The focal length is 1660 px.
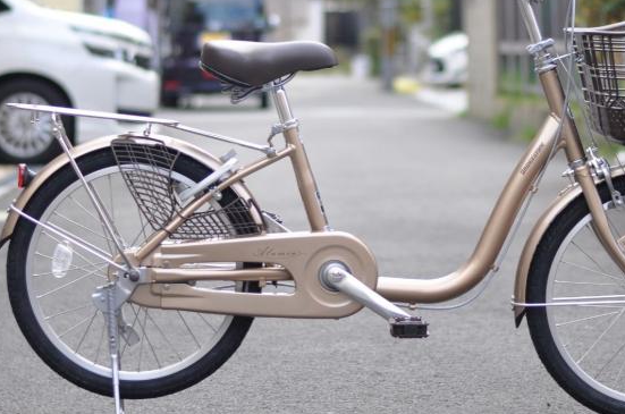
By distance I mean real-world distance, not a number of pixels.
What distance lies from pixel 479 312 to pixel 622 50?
2.52 meters

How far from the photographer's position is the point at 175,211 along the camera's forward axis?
182 inches

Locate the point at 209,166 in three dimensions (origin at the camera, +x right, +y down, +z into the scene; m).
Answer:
(-0.28, -0.11, 4.61)

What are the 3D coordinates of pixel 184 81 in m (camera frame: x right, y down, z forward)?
(-1.93, -1.89, 25.08)

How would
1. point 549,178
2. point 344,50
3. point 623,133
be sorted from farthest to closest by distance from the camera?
point 344,50, point 549,178, point 623,133

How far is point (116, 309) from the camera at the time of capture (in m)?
4.65

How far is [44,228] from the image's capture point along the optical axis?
185 inches

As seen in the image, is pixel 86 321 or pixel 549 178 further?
pixel 549 178

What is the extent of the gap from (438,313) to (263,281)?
7.04ft

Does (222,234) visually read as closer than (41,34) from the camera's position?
Yes

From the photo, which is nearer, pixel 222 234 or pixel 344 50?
pixel 222 234

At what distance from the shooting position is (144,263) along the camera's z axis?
466 centimetres

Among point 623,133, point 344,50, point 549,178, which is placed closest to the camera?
point 623,133

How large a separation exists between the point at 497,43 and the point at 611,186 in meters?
16.0

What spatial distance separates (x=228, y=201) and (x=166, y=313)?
39 centimetres

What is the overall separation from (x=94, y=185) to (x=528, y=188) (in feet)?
3.98

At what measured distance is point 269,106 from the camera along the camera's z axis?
2612cm

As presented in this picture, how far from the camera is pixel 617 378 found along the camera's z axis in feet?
15.9

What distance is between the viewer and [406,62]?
43298mm

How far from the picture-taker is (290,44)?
4521mm

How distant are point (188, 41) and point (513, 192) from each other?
68.9 feet

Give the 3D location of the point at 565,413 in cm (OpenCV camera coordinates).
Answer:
(75, 61, 492)

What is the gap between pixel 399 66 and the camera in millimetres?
43153
